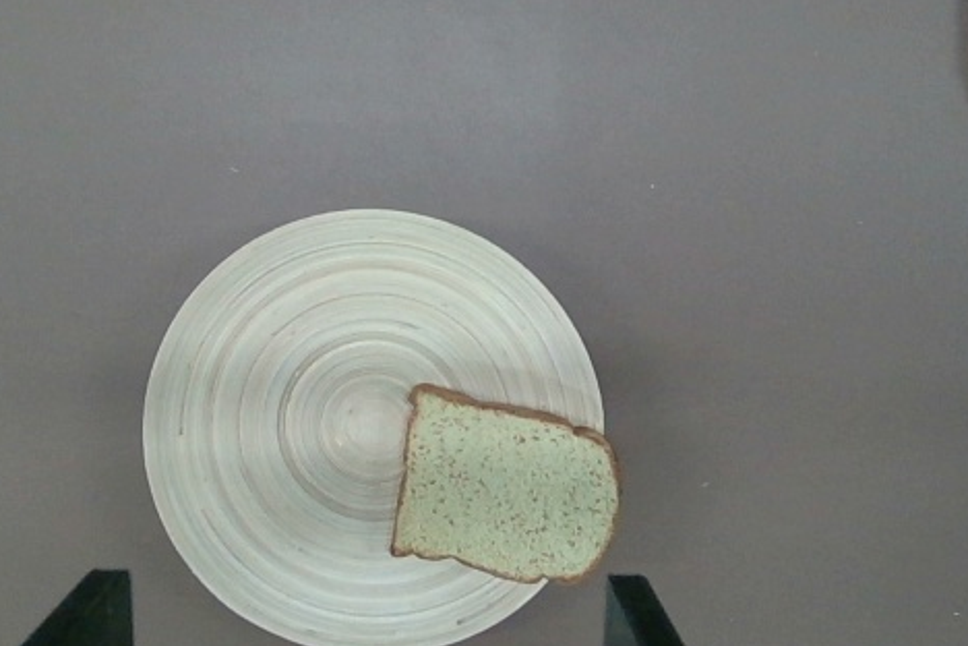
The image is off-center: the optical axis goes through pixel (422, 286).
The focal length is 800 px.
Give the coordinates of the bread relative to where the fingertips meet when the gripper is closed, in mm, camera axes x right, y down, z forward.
(67, 69, 355)
